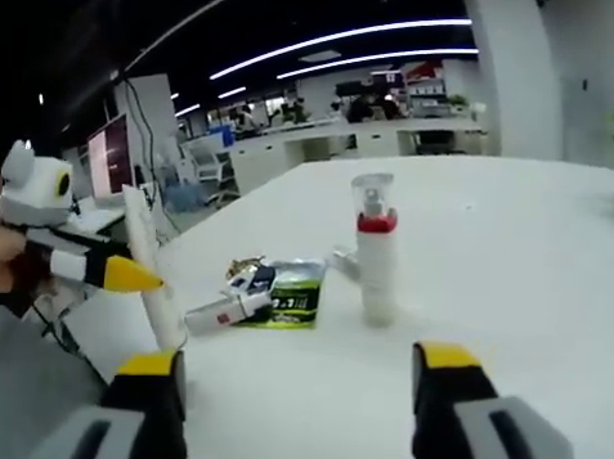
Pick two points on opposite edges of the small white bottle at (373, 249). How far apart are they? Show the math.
Physical size ≈ 3.9 cm
Endpoints: (356, 250), (395, 248)
Size in the image = √((395 - 356)² + (250 - 248)²) = 39 px
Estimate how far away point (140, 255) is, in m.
0.201
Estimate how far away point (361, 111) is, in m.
3.536
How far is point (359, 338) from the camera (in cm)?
27.6
